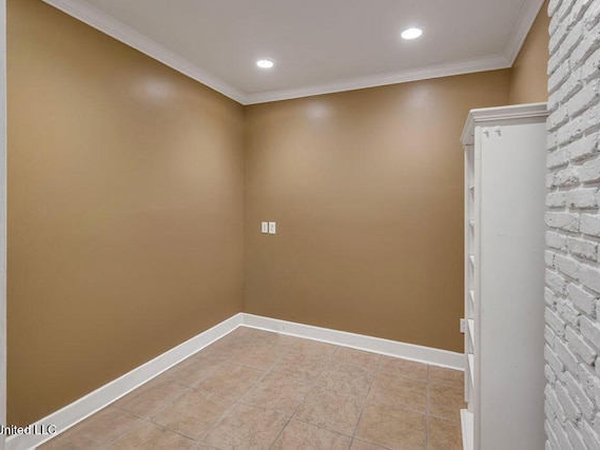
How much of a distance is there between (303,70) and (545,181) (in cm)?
216

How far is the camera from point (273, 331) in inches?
136

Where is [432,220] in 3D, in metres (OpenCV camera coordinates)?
(1.18, -0.04, 2.79)

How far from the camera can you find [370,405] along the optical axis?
2217mm

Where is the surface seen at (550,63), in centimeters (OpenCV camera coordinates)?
(105, -68, 132)

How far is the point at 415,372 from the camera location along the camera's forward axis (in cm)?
266

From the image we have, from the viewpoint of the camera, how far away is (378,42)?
235 centimetres

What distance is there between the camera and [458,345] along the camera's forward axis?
2.73 m

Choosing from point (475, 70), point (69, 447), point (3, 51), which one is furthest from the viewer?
point (475, 70)

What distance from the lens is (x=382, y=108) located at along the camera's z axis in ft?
9.63

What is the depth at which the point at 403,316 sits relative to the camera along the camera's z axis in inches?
114

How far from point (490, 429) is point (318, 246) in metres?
2.06

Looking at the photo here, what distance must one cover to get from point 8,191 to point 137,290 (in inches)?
41.2

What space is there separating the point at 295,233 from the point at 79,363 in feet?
6.78

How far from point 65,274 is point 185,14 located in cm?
182

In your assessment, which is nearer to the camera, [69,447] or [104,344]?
[69,447]

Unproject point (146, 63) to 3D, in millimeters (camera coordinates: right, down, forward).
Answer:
(-1181, -1238, 2411)

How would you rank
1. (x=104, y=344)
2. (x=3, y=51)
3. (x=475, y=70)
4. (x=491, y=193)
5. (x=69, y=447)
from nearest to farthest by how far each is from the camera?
(x=3, y=51) → (x=491, y=193) → (x=69, y=447) → (x=104, y=344) → (x=475, y=70)

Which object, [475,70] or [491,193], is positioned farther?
[475,70]

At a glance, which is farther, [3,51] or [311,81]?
[311,81]

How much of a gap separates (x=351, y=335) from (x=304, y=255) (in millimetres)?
926

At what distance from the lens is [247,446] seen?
1837 millimetres

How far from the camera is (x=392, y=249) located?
9.62 ft
